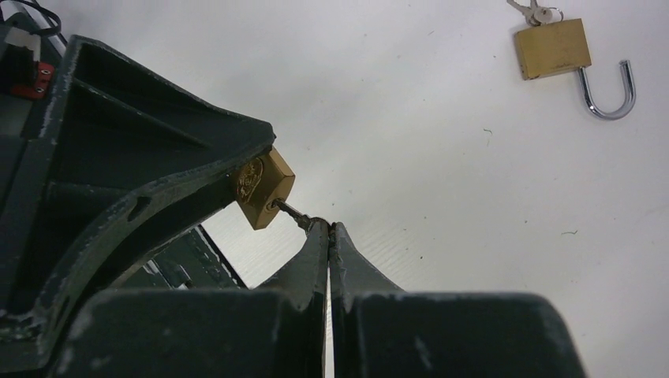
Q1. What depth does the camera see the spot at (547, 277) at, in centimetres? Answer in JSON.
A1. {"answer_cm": 35.5}

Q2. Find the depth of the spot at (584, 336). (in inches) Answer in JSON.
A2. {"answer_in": 13.8}

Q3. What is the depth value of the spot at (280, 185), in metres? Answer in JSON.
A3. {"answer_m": 0.152}

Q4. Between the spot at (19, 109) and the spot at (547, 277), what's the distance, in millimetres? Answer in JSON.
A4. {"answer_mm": 424}

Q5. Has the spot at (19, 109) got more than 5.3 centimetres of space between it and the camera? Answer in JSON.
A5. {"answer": true}

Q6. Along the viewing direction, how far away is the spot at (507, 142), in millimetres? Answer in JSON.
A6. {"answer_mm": 361}

